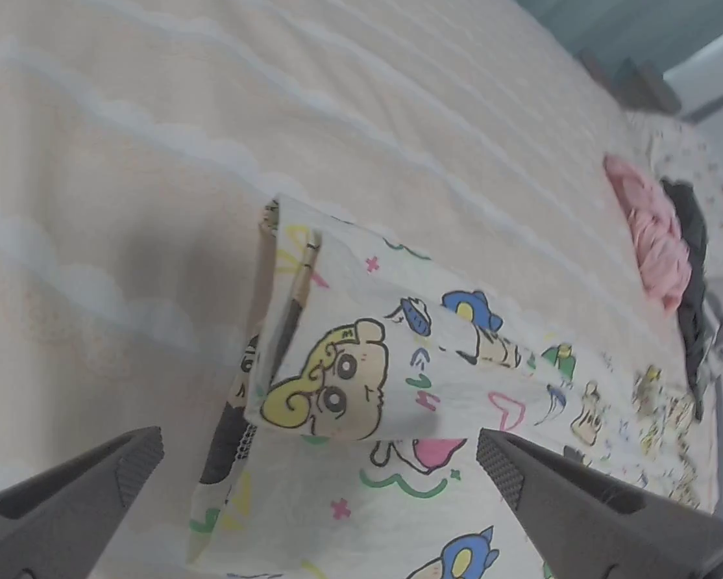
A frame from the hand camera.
(1) Tell me the distance from the camera to point (245, 378).
Solution: Looks like 0.122 meters.
(2) is point (607, 171) further away than 1 meter from cam
Solution: No
(3) Looking at this photo, what's the depth of point (531, 371)?
Solution: Looks like 0.178 meters.
(4) Determine the distance from point (434, 123) to point (53, 428).
Solution: About 0.292 meters.
(5) Looking at this photo, would you say point (62, 91) is nearer to the camera than point (434, 123)?
Solution: Yes
